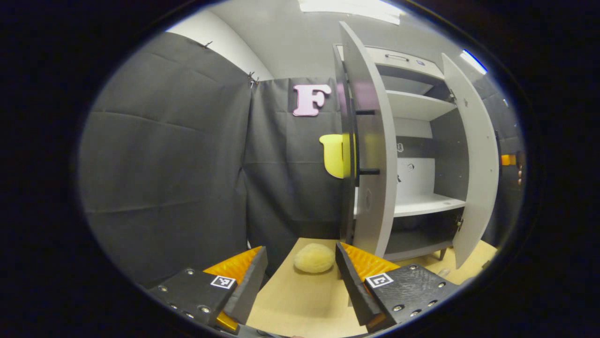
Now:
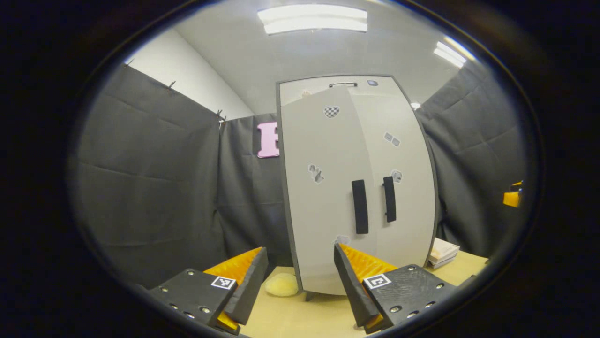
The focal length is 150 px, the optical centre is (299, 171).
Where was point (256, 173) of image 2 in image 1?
[291, 130]
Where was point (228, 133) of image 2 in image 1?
[261, 91]
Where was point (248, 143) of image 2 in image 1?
[283, 102]
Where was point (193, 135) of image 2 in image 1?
[224, 89]
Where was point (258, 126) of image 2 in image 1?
[295, 87]
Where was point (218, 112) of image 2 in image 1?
[250, 74]
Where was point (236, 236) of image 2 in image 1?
[261, 198]
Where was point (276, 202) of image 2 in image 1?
[311, 162]
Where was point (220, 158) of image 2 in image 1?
[250, 115]
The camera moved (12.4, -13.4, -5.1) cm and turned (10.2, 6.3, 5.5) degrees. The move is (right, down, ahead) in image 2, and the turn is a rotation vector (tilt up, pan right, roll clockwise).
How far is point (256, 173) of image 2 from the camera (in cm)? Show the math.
Same point in image 1: (291, 130)
Lens distortion: too large to triangulate
Depth by eye ≈ 103.8 cm
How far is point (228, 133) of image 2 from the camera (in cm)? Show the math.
Same point in image 1: (261, 91)
Lens distortion: too large to triangulate
Depth by eye ≈ 118.2 cm
